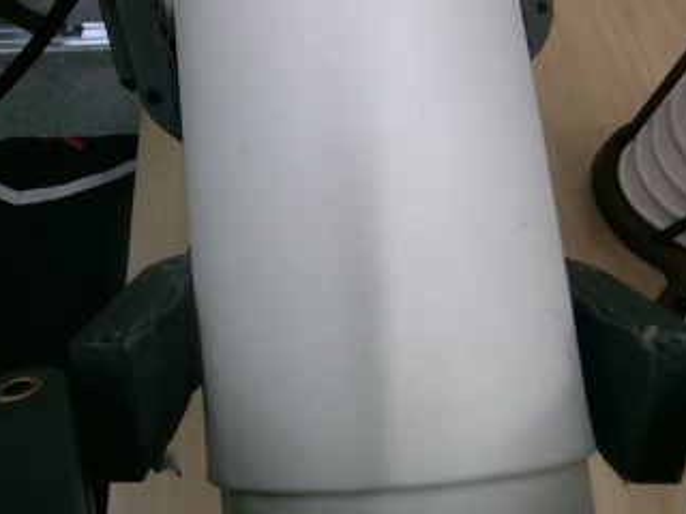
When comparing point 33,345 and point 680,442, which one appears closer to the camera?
point 680,442

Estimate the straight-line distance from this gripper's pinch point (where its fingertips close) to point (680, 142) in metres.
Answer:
0.203

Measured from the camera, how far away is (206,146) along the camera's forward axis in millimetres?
78

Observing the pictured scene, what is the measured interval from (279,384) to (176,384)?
0.064 feet

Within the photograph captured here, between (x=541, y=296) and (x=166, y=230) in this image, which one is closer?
(x=541, y=296)

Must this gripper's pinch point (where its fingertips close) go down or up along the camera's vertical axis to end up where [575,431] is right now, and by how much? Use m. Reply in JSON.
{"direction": "down", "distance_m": 0.020}

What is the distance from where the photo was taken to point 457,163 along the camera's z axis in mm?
71

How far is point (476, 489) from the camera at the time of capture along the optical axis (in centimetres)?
6.4

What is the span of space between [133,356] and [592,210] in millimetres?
275

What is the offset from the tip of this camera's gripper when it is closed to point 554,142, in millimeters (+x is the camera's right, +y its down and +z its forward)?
(125, -78, 179)

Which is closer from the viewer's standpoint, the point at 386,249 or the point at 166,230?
the point at 386,249

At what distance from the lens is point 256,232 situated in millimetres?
71

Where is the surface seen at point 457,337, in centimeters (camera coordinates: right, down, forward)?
(1.6, 1.1, 6.7)

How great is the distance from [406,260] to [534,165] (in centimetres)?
3.1

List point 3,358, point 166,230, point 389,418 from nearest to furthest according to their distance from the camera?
point 389,418
point 166,230
point 3,358

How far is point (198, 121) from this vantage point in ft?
0.262

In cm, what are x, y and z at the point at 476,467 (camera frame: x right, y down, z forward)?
(1.8, 2.9, 6.4)

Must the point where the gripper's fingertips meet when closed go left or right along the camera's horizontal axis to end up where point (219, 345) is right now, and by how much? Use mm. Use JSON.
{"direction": "left", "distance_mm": 25}

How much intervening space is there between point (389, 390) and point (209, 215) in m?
0.040

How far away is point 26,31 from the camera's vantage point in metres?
1.144

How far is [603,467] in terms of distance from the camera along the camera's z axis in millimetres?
213

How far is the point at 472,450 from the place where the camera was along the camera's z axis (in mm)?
64

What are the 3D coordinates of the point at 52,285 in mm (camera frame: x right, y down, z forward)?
(-200, 20, 314)

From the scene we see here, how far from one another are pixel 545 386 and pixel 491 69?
0.051 metres

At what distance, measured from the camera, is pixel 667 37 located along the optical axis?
13.44 inches

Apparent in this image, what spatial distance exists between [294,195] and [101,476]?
50mm

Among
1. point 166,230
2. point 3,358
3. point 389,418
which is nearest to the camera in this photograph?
point 389,418
